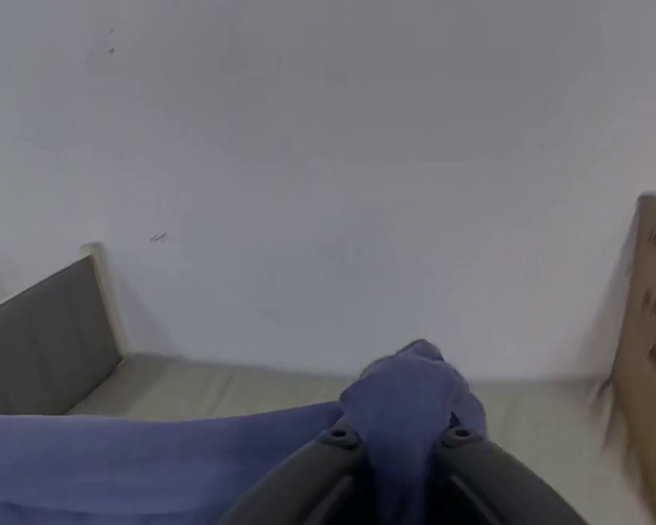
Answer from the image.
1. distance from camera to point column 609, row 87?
712 mm.
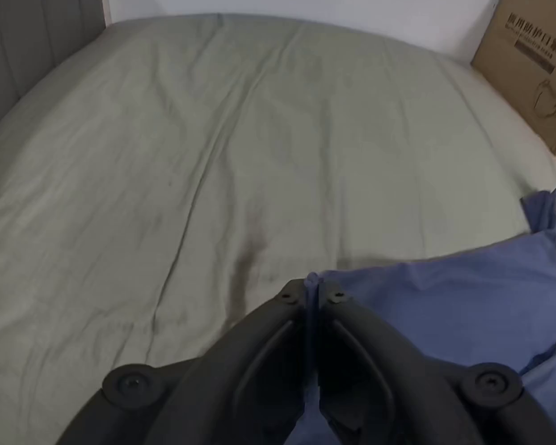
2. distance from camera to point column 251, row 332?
79 mm.
